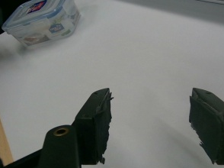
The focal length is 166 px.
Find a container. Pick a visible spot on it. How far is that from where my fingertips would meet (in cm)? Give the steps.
Where the fingertips would meet: pixel (149, 101), depth ≈ 11.2 cm
Container: pixel (41, 20), depth ≈ 26.9 cm
Ahead = object depth − fingertip depth = 26.9 − 11.2 = 15.7 cm
Right of the fingertips ≈ -16.5 cm
Down from the fingertips ≈ -12.3 cm
Distance = √(ahead² + right² + down²) = √(15.7² + (-16.5)² + (-12.3)²) = 25.9 cm
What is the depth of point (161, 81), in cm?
18.6
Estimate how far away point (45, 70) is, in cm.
26.2
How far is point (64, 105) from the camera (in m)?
0.209
